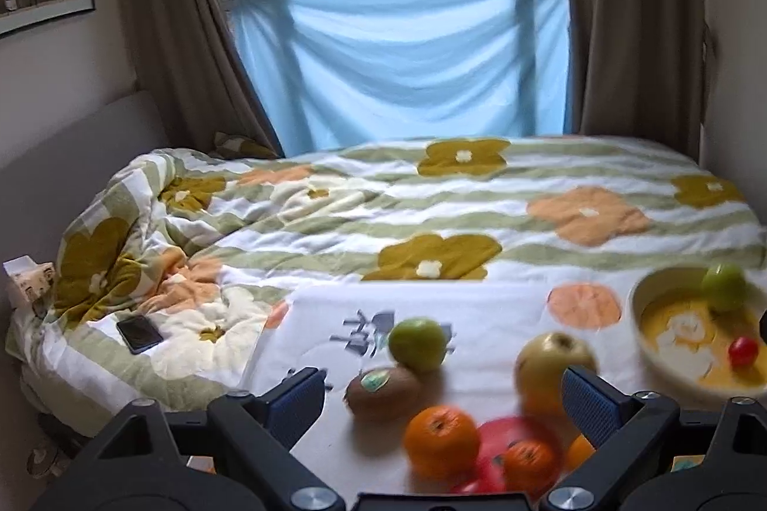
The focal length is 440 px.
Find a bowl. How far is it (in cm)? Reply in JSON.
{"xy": [659, 282], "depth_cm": 43.3}
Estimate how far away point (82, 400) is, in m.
0.601
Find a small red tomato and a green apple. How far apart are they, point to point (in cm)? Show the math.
Small red tomato: at (743, 350), depth ≈ 33.4 cm
Green apple: at (415, 342), depth ≈ 37.2 cm
Offset across the image ≈ 30.6 cm
Depth offset = 37.2 - 33.4 = 3.8 cm
Distance = √(offset across the image² + depth offset²) = √(30.6² + 3.8²) = 30.8 cm
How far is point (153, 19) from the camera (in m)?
1.185
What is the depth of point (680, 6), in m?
1.140
